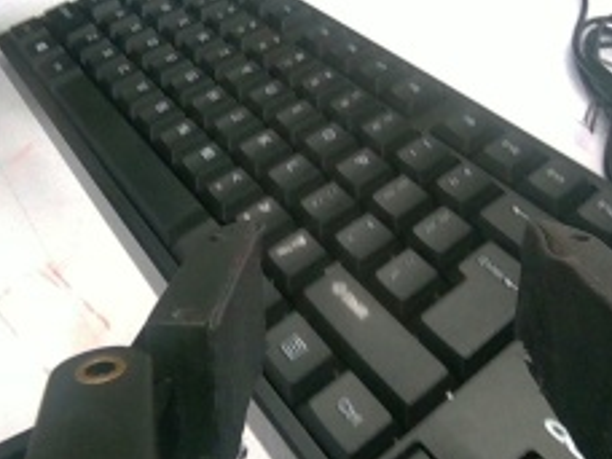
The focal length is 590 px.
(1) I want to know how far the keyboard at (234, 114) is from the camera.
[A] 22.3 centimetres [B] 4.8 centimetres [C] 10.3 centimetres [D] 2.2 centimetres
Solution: A
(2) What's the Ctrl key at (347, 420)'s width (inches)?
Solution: 0.8 inches
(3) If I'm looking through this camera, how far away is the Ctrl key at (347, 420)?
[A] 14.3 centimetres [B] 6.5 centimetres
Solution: A
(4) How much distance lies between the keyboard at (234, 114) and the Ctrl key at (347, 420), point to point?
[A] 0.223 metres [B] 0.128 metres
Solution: B
